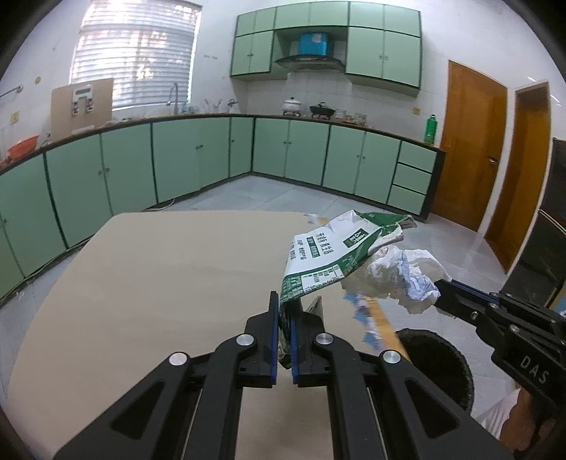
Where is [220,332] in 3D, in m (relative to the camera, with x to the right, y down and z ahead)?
(-0.072, 0.104, 0.226)

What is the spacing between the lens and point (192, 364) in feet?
0.212

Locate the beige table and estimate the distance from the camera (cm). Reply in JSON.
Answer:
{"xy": [159, 276], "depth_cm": 29.0}

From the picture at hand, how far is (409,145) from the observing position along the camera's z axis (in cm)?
162.4

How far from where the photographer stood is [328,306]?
27.4cm

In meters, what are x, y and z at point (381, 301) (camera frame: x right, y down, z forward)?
(0.482, 0.297, 0.958)

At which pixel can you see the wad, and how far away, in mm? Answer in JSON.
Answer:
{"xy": [400, 276], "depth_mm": 110}

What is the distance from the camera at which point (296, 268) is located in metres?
0.103

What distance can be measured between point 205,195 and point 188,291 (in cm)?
184.5

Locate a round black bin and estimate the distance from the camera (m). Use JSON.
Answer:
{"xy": [439, 364], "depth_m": 0.420}

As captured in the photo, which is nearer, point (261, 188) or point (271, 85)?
point (261, 188)

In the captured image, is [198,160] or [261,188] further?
[261,188]

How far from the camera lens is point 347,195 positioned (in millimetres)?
2156

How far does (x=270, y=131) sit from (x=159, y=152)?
1.293 m

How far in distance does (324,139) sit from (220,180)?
1162 millimetres

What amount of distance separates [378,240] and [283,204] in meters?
1.810

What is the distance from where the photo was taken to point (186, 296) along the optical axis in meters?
0.265

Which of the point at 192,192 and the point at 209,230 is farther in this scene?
the point at 192,192

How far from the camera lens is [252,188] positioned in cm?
217.3

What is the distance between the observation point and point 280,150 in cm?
228.3
